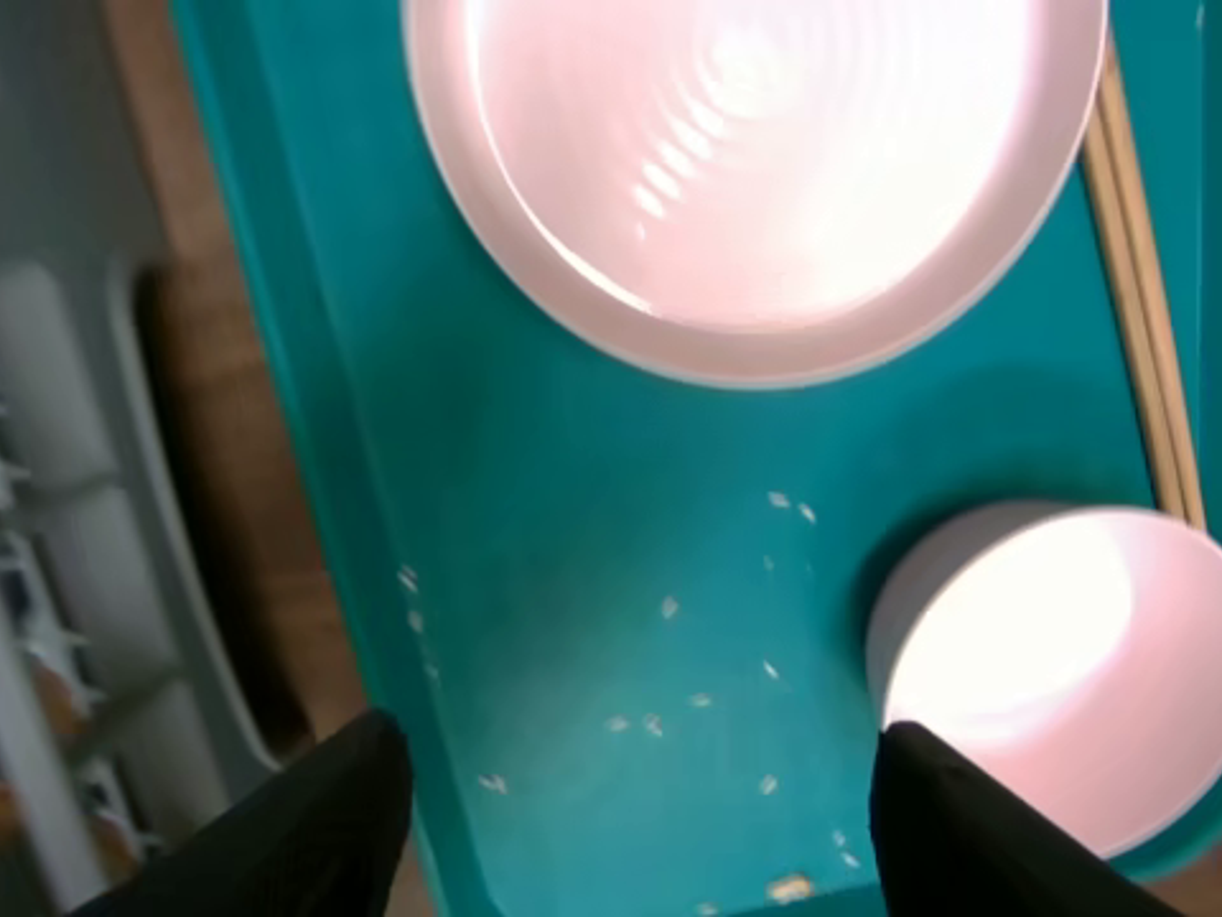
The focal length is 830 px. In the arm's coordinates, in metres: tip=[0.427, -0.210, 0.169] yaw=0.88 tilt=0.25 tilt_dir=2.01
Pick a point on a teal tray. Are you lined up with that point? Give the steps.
Teal tray: at (548, 480)
Where the gripper would land: (581, 448)
Gap right in the image ≈ -0.010 m
Gap up in the image ≈ -0.011 m
Image right, in the arm's axes = (cos(yaw), sin(yaw)) = (cos(0.88), sin(0.88)) = (0.637, 0.771)
Image up, in the arm's axes = (-sin(yaw), cos(yaw)) = (-0.771, 0.637)
Move = gap right × image right + gap up × image up = -0.010 × (0.637, 0.771) + (-0.011) × (-0.771, 0.637) = (0.002, -0.015) m
New position = tip + move = (0.427, -0.210) + (0.002, -0.015) = (0.429, -0.225) m
Length of the move = √(0.002² + (-0.015)²) = 0.015 m
Lined up (within 0.02 m)? 0.015 < 0.02, so yes
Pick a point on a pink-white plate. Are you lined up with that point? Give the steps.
Pink-white plate: at (757, 174)
Where the gripper would land: (581, 448)
Gap right in the image ≈ 0.051 m
Gap up in the image ≈ 0.081 m
Image right, in the arm's axes = (cos(yaw), sin(yaw)) = (cos(0.88), sin(0.88)) = (0.637, 0.771)
Image up, in the arm's axes = (-sin(yaw), cos(yaw)) = (-0.771, 0.637)
Move = gap right × image right + gap up × image up = 0.051 × (0.637, 0.771) + 0.081 × (-0.771, 0.637) = (-0.030, 0.091) m
New position = tip + move = (0.427, -0.210) + (-0.030, 0.091) = (0.397, -0.119) m
Length of the move = √((-0.030)² + 0.091²) = 0.096 m
Lined up (within 0.02 m)? 0.096 ≥ 0.02, so no
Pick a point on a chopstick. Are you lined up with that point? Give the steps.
Chopstick: at (1108, 143)
Where the gripper would land: (581, 448)
Gap right in the image ≈ 0.157 m
Gap up in the image ≈ 0.092 m
Image right, in the arm's axes = (cos(yaw), sin(yaw)) = (cos(0.88), sin(0.88)) = (0.637, 0.771)
Image up, in the arm's axes = (-sin(yaw), cos(yaw)) = (-0.771, 0.637)
Move = gap right × image right + gap up × image up = 0.157 × (0.637, 0.771) + 0.092 × (-0.771, 0.637) = (0.029, 0.180) m
New position = tip + move = (0.427, -0.210) + (0.029, 0.180) = (0.456, -0.030) m
Length of the move = √(0.029² + 0.180²) = 0.182 m
Lined up (within 0.02 m)? 0.182 ≥ 0.02, so no
